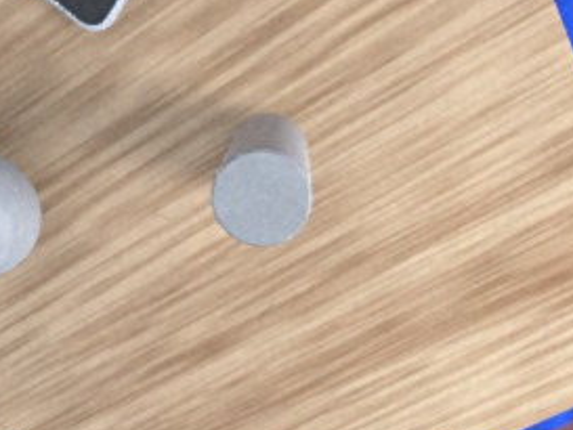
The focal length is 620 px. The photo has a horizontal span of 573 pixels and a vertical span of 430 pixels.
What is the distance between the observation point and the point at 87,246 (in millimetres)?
305

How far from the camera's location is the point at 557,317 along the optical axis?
1.028 feet

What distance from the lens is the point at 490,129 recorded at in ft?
0.936

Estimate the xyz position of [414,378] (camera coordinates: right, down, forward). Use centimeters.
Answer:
(6.9, 8.8, 32.6)

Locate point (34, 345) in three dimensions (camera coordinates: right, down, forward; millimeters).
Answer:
(-133, 69, 323)

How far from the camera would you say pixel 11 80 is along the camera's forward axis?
0.282 meters

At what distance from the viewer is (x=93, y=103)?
11.20 inches

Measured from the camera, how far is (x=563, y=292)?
309mm

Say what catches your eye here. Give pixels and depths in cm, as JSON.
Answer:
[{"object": "cylinder", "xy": [263, 181], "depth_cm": 21.6}]

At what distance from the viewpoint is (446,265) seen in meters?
0.306

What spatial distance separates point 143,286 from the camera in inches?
12.26
